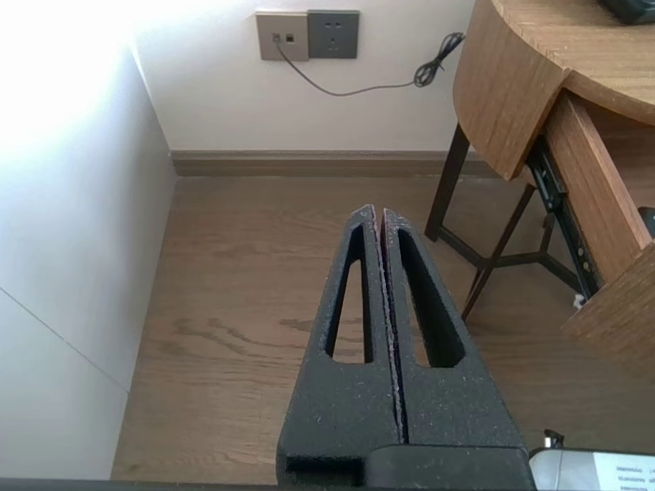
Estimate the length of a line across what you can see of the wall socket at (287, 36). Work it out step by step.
True size ~ 8.6 cm
Opposite edges: (258, 36), (308, 36)
Apparent size = 308 - 258 = 50 px
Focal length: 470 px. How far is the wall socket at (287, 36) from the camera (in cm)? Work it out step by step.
Distance from the camera = focal length * true size / apparent size = 470 * 8.6 / 50 = 80.8 cm
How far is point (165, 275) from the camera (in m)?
0.95
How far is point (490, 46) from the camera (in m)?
0.49
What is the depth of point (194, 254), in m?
0.98
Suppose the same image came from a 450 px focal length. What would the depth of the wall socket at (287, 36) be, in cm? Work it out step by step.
Distance from the camera = focal length * true size / apparent size = 450 * 8.6 / 50 = 77.4 cm
